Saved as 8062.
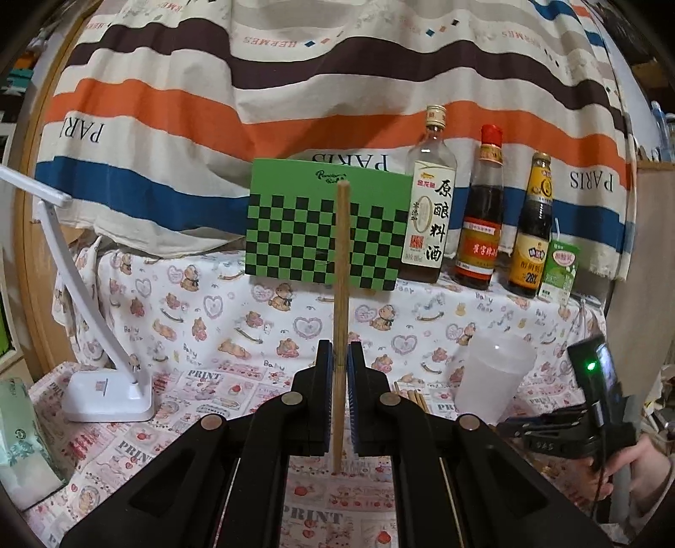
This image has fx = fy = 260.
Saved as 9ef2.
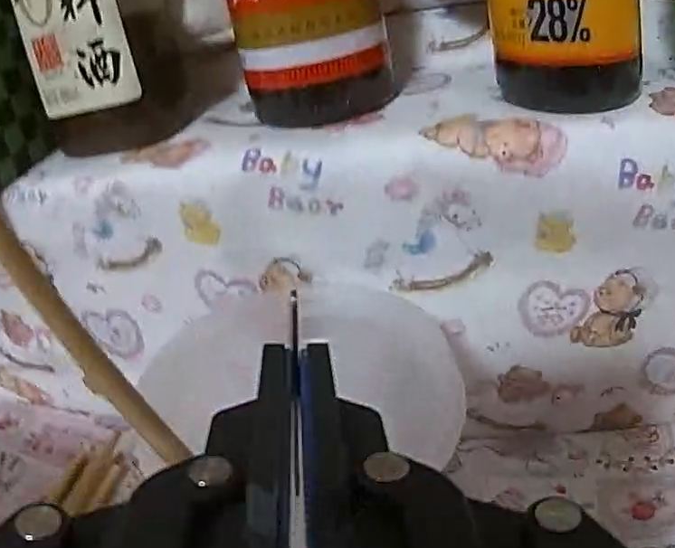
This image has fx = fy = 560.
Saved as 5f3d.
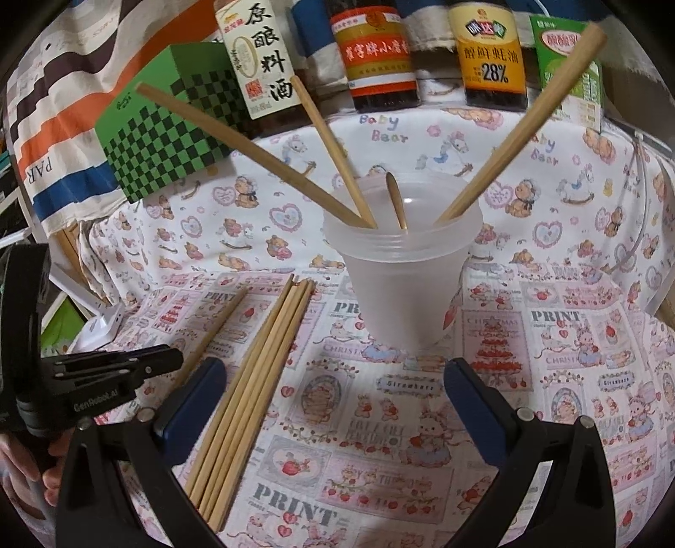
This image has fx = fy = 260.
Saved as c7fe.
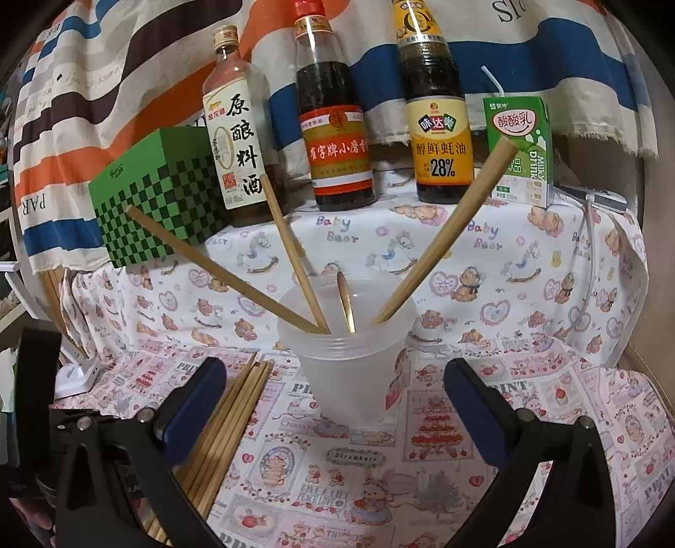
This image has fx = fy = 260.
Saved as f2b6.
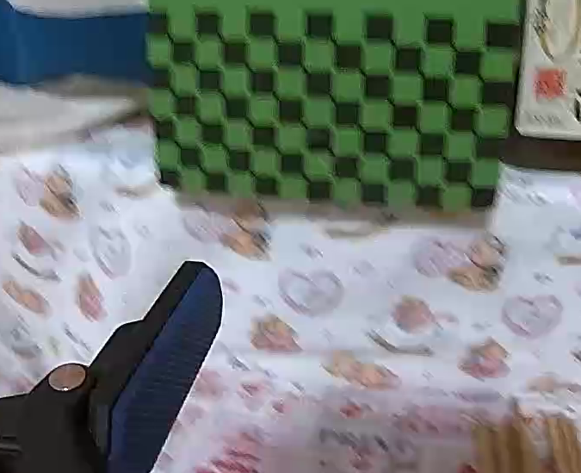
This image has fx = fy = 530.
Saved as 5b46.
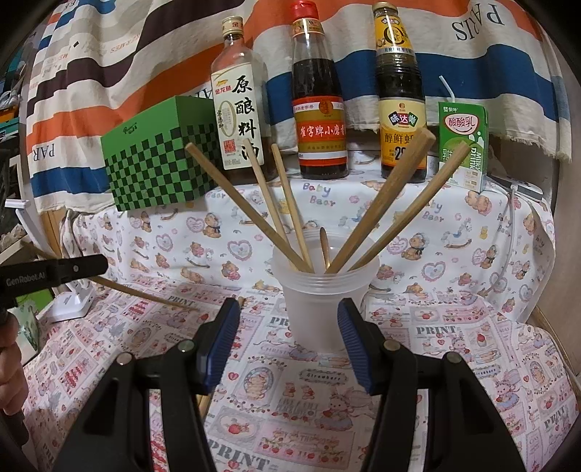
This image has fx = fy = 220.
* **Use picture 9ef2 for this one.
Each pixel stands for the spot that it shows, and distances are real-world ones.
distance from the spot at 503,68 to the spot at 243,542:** 180 mm
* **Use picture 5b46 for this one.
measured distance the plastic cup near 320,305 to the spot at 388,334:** 110 mm
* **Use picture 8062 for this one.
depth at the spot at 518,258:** 342 mm
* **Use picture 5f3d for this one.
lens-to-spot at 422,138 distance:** 166 mm
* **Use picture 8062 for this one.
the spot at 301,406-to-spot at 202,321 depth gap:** 248 mm
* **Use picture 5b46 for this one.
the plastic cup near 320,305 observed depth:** 170 mm
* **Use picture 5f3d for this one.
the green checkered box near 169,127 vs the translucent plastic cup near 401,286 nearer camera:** the translucent plastic cup
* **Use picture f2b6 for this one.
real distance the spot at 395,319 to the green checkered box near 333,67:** 157 mm
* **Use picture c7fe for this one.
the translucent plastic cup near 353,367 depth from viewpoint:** 149 mm
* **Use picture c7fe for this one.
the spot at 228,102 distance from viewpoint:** 198 mm
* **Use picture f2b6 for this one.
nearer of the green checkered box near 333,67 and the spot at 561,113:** the green checkered box near 333,67
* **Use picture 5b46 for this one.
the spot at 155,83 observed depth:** 247 mm
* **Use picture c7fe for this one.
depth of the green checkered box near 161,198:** 205 mm
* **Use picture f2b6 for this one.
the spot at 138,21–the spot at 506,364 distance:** 324 mm
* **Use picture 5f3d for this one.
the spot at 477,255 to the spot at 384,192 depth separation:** 52 mm
